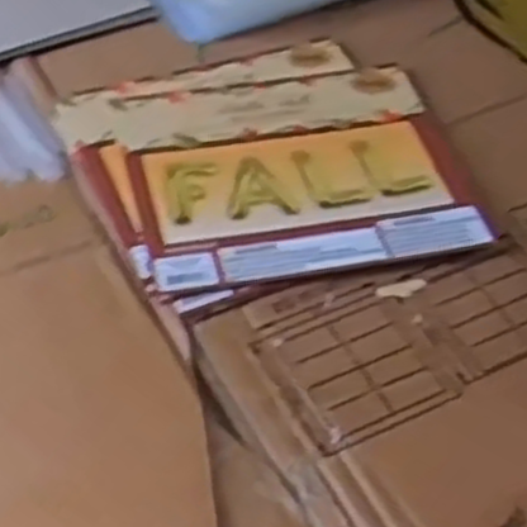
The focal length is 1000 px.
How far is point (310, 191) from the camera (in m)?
0.575
